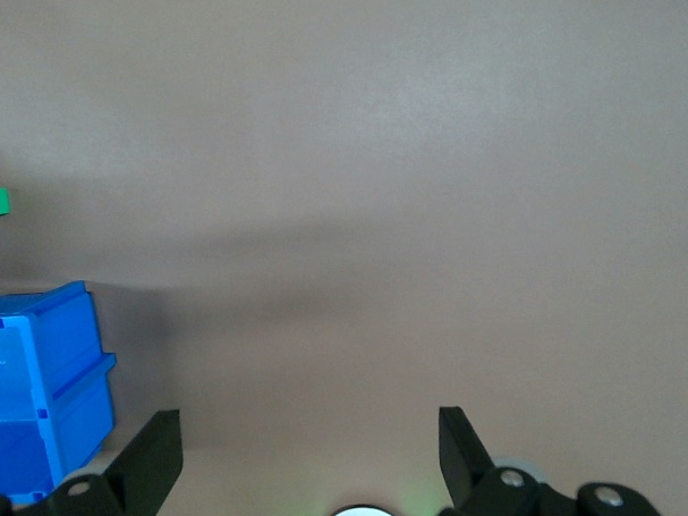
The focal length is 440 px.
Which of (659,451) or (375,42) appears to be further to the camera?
(659,451)

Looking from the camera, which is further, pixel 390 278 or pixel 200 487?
pixel 200 487

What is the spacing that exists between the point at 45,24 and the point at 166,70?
16.2cm

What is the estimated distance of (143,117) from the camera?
0.574m

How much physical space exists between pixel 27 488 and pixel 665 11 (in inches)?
38.57

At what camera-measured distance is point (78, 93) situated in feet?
1.869

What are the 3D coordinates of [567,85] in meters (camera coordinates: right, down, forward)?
(0.279, -0.216, 0.546)

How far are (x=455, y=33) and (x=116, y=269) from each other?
1.828ft

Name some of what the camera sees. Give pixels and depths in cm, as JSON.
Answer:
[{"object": "bin", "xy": [36, 392], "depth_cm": 50.9}]

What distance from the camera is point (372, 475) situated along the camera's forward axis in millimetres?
691

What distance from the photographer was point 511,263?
603 mm

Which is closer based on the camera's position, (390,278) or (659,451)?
(390,278)

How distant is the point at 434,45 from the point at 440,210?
0.674 feet

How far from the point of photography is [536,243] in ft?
1.952

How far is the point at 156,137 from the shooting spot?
580 mm

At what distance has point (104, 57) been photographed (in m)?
0.558

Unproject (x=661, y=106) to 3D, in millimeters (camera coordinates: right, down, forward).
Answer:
(397, -190, 548)

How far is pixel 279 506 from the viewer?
0.712 metres
